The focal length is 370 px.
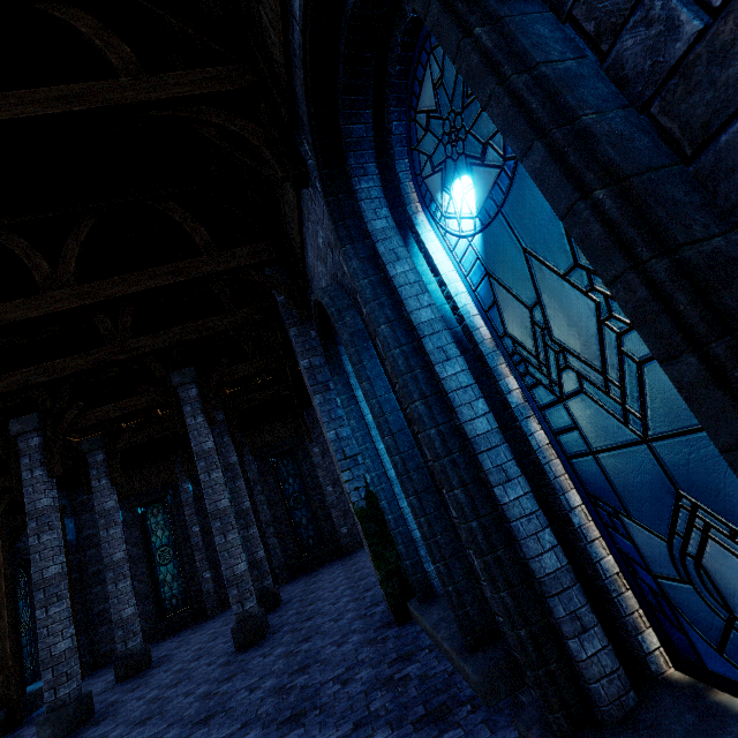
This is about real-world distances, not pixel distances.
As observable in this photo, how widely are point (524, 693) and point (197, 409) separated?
384 inches

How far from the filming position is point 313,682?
534 cm

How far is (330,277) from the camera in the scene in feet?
15.7

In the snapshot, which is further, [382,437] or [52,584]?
[52,584]

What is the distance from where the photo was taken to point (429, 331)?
2.50m

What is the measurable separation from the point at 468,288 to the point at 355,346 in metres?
1.60

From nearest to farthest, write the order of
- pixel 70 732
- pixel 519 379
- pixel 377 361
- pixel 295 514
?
pixel 519 379
pixel 377 361
pixel 70 732
pixel 295 514

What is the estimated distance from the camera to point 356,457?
6887 mm

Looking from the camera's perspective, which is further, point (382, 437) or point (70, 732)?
point (70, 732)

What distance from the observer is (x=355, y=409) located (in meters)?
5.45

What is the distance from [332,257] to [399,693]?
501 centimetres

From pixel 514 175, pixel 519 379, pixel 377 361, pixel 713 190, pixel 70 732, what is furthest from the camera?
pixel 70 732

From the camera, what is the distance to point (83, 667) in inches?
539

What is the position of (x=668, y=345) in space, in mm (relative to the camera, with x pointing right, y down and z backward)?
(614, -48, -757)

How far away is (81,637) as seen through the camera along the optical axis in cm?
1407

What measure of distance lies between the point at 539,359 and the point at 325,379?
5.54 metres

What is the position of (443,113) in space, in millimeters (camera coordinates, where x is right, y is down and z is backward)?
(452, -1552, -2242)

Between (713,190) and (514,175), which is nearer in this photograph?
(713,190)

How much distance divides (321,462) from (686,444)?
1728cm

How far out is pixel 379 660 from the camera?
5137mm

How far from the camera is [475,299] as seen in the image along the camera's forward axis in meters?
2.55

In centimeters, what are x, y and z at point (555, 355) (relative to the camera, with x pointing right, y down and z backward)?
(101, -7, -201)

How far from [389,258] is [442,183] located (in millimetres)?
598
